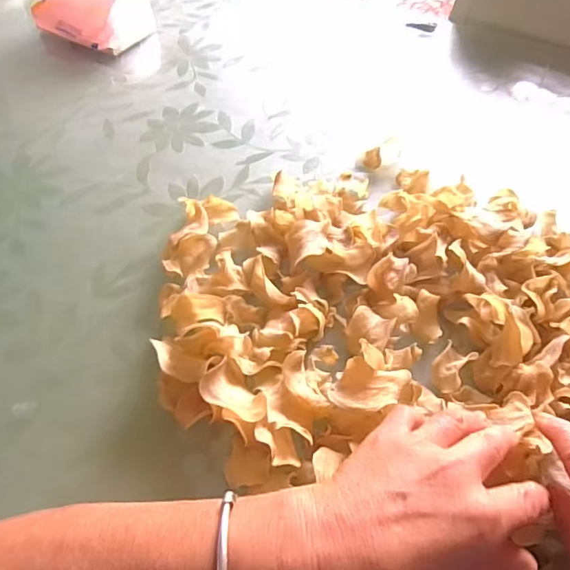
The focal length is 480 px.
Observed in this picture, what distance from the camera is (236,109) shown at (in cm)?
55.7

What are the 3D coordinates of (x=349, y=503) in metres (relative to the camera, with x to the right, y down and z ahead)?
(0.030, 0.102, 0.230)

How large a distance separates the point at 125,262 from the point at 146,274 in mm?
24

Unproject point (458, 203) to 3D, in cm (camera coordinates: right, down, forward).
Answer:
(16.1, -7.6, 43.7)

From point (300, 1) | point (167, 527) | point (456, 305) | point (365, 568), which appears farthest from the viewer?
point (300, 1)

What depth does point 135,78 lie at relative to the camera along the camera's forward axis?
584 millimetres

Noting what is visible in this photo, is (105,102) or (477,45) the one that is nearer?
(105,102)

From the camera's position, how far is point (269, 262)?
0.405 metres

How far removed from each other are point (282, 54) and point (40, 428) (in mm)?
527

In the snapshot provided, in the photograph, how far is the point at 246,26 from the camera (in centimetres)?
66.5

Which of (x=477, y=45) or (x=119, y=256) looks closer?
(x=119, y=256)

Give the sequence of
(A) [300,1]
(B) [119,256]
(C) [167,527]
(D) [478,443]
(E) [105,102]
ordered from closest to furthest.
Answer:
(C) [167,527]
(D) [478,443]
(B) [119,256]
(E) [105,102]
(A) [300,1]

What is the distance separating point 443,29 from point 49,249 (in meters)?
0.618

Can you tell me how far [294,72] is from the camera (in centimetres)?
60.7

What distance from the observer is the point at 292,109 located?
0.557m

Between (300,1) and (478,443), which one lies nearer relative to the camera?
(478,443)

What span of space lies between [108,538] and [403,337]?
244mm

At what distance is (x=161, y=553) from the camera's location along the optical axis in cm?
22.7

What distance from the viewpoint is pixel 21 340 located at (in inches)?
15.24

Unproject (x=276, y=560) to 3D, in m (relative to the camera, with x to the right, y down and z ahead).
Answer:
(-0.004, 0.119, 0.216)

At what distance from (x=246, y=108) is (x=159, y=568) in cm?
47.6

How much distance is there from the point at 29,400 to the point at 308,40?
565 mm

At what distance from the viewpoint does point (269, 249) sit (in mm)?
411
